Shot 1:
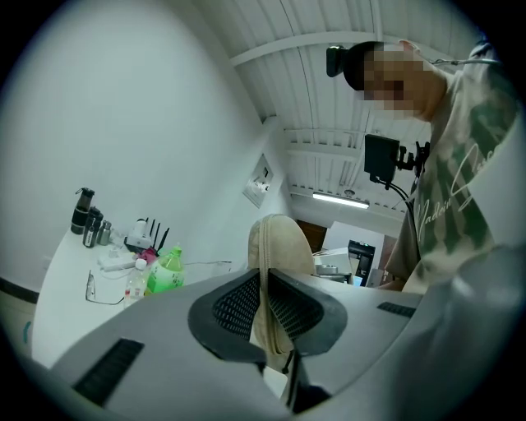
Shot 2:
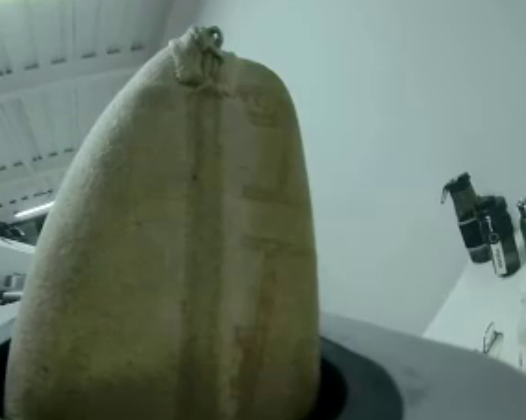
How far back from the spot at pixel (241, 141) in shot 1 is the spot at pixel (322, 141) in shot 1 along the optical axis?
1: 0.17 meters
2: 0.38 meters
2
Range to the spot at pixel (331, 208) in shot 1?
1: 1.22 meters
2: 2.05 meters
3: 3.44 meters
3
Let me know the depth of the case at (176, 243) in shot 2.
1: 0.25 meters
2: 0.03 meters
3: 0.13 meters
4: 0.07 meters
4
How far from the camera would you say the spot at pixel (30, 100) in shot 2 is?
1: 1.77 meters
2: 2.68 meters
1
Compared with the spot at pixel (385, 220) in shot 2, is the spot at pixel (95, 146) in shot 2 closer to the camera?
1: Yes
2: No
1
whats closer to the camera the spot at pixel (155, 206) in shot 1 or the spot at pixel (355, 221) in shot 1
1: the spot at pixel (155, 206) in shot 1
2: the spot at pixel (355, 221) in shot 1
1
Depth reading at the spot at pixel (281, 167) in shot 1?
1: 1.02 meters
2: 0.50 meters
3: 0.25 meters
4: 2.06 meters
4
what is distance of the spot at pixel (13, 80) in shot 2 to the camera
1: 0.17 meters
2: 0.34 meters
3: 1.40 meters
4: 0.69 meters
3
